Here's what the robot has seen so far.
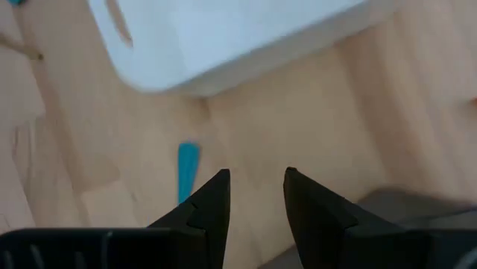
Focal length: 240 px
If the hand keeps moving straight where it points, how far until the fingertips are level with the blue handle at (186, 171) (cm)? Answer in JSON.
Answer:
{"answer_cm": 7.8}
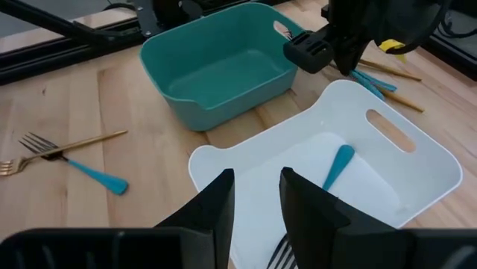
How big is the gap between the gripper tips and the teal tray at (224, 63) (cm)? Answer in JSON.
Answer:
{"answer_cm": 33.3}
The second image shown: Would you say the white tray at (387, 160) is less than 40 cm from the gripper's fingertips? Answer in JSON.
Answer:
{"answer": true}
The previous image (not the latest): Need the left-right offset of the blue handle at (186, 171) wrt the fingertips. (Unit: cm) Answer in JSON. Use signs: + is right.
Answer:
{"right_cm": -5.2}
